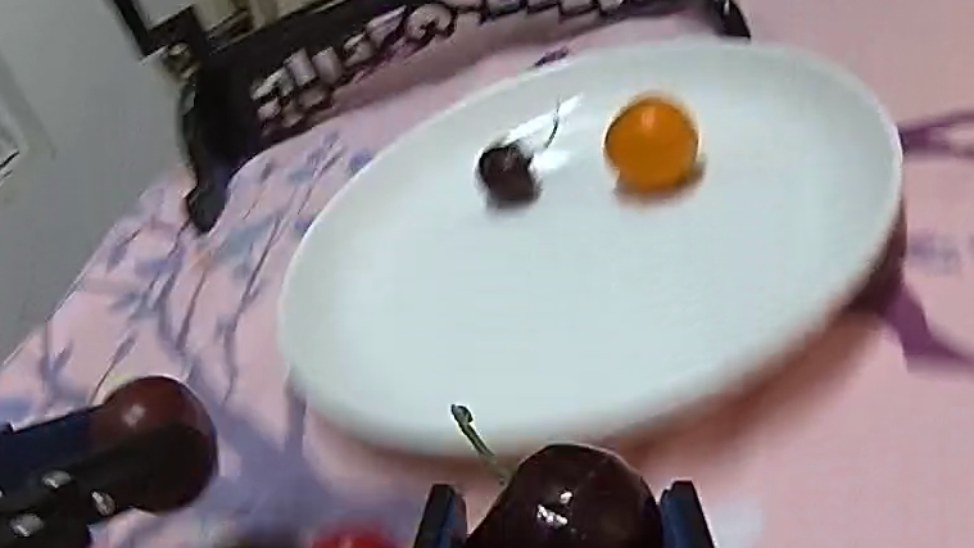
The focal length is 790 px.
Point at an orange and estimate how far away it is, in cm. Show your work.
Position in the image: (653, 144)
Edge pixels: (651, 95), (651, 193)
Apparent size = 193 − 95 = 98 px
Physical size ≈ 4.2 cm
Depth = focal length × physical size / apparent size = 790 × 4.2 / 98 = 33.9 cm
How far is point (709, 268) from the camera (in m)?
0.291
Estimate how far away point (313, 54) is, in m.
0.514
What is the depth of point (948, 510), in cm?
19.3
